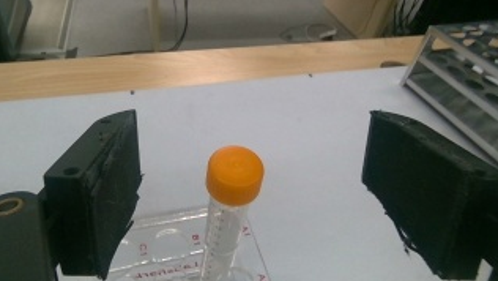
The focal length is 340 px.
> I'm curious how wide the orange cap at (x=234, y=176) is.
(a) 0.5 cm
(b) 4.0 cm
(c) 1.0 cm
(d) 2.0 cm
(d)
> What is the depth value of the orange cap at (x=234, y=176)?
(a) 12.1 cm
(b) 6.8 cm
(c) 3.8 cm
(a)
